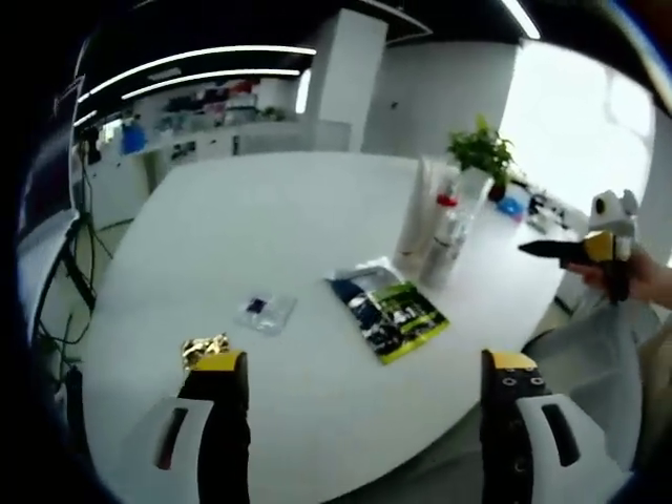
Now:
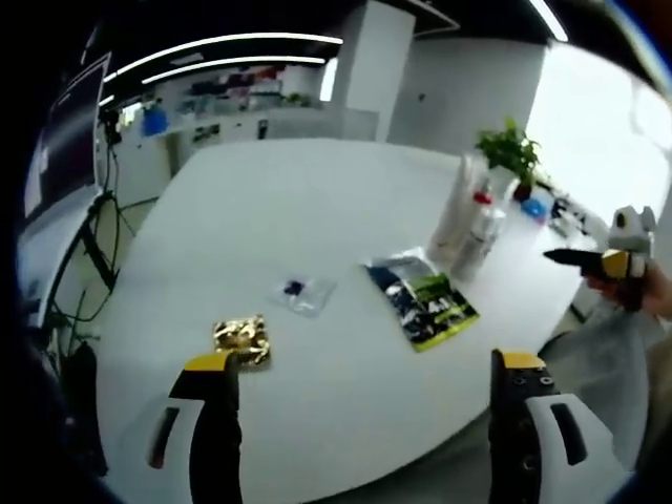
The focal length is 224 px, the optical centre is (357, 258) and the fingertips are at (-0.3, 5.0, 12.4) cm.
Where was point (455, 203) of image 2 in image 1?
[416, 208]
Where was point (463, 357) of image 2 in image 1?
[436, 365]
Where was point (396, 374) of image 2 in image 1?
[360, 388]
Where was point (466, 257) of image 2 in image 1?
[433, 263]
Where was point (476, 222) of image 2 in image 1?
[440, 226]
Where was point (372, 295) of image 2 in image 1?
[334, 309]
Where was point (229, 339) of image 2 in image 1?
[196, 357]
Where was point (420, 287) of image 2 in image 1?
[385, 297]
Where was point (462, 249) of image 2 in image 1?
[428, 255]
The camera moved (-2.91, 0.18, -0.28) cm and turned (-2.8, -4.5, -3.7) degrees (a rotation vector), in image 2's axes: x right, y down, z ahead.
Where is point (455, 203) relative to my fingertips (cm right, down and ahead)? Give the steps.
In image 1: (416, 208)
Lens distortion: too large to triangulate
Depth ≈ 29.5 cm
Right of the camera ≈ 14.1 cm
Down from the camera ≈ -8.0 cm
From the fingertips = (right, down, depth) - fingertips = (14.1, -8.0, 29.5) - (-0.3, 5.0, 12.4) = (14.4, -13.0, 17.1) cm
Between the fingers? no
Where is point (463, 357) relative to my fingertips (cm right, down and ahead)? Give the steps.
In image 1: (436, 365)
Lens distortion: too large to triangulate
Depth ≈ 22.9 cm
Right of the camera ≈ 12.8 cm
Down from the camera ≈ 12.0 cm
From the fingertips = (right, down, depth) - fingertips = (12.8, 12.0, 22.9) - (-0.3, 5.0, 12.4) = (13.1, 7.0, 10.5) cm
Between the fingers? no
